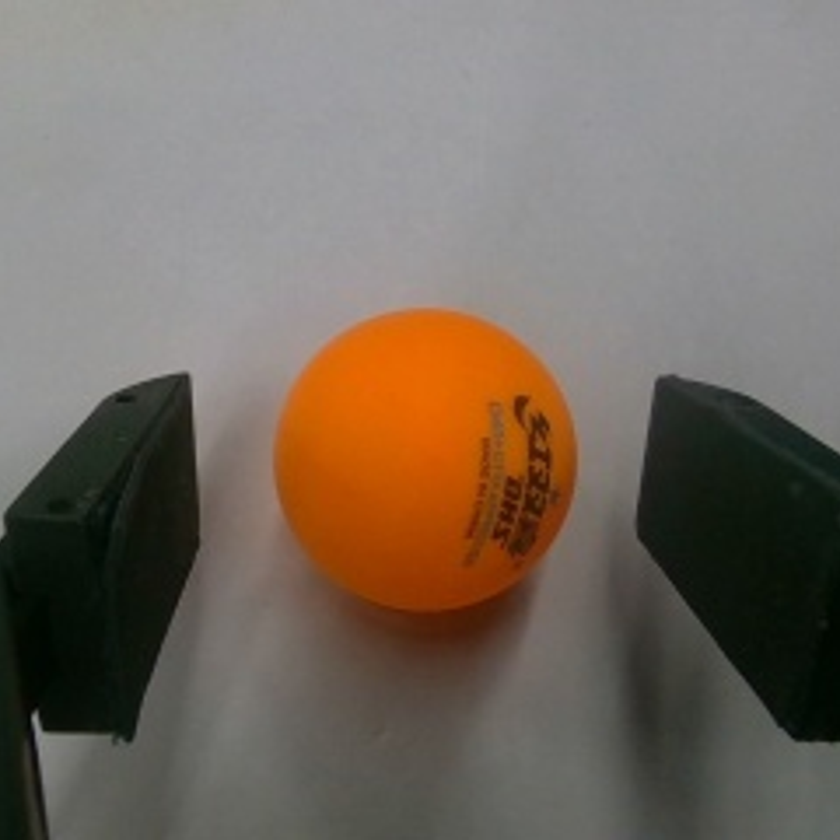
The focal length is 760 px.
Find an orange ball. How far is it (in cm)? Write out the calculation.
Pixel: (428, 460)
Endpoints: (392, 606), (457, 312)
Size in pixels = √((457 - 392)² + (606 - 312)²) = 301 px
Physical size ≈ 3.7 cm
Depth = focal length · physical size / size in pixels = 760 · 3.7 / 301 = 9.3 cm
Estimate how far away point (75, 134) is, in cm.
14.6
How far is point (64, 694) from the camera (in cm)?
6.9
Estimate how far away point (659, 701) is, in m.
0.112
